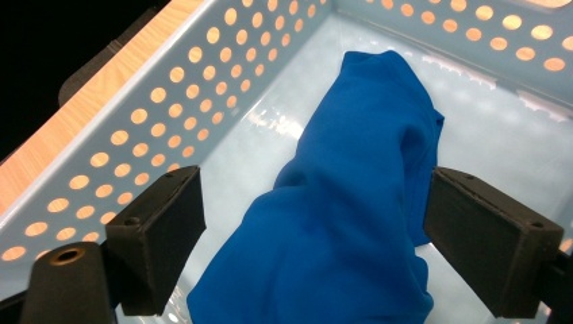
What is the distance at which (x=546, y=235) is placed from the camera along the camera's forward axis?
0.198 ft

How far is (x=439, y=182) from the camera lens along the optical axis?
8.8 centimetres

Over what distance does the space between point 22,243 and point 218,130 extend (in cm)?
12.1

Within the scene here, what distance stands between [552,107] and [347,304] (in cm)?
16.9

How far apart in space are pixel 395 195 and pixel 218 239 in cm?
12.2

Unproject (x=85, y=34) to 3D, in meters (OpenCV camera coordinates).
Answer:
(-0.683, -0.435, 0.994)

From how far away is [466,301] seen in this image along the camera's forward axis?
152 mm

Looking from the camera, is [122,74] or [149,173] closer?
[149,173]

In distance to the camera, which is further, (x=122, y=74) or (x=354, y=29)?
(x=122, y=74)

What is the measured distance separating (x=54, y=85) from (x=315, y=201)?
122.9cm

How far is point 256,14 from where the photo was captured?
17.8 centimetres

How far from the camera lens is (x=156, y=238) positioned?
0.067 metres

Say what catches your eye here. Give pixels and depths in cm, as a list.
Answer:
- crumpled blue cloth (352, 203): 12.3 cm
- light-blue perforated basket (135, 115): 15.4 cm

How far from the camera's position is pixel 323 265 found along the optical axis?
5.06 inches

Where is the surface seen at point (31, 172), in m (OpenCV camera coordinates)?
(-0.221, 0.009, 0.254)

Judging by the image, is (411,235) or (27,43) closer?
(411,235)

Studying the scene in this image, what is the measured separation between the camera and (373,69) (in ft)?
0.593

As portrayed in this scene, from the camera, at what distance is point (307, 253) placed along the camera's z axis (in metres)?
0.139
